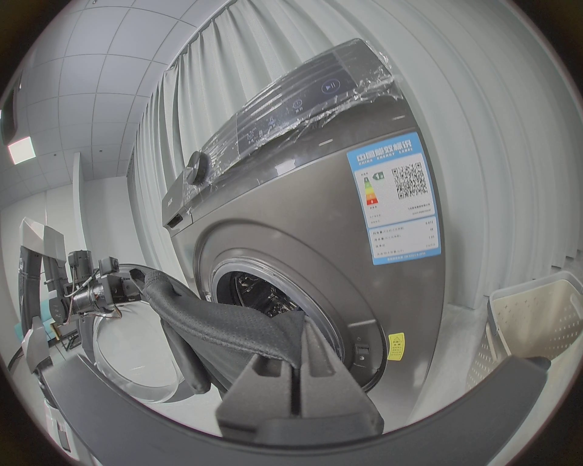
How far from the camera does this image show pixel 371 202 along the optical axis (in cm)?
13.3

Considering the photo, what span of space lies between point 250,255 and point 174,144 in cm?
151.4

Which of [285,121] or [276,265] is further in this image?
[276,265]

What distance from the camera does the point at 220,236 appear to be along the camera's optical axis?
27.5 centimetres

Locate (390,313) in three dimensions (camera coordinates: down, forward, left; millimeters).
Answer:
(90, 147, -110)

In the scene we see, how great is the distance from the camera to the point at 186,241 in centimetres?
34.3

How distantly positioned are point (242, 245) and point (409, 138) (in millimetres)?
257

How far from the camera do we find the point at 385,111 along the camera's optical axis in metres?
0.104

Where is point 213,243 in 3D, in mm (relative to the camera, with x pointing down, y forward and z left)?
(22, 297, 157)

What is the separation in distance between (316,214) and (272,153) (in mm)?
85

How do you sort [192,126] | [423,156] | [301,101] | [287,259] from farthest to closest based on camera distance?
[192,126] → [287,259] → [301,101] → [423,156]

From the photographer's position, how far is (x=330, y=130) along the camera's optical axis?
131 millimetres

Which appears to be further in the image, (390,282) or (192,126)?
(192,126)

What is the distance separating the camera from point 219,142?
0.208m

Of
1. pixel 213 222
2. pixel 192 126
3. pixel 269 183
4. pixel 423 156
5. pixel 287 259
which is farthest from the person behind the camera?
pixel 192 126

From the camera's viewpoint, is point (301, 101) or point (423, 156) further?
point (301, 101)

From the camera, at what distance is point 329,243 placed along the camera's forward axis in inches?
6.47

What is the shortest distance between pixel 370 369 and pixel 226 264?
0.305m

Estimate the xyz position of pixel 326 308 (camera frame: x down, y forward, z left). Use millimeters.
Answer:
(103, 197, -47)

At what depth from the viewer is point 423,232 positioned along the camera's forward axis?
11.5 cm

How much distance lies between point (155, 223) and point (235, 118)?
1976 mm

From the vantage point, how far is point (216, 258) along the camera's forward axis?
30.8cm

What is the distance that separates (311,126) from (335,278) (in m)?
0.165
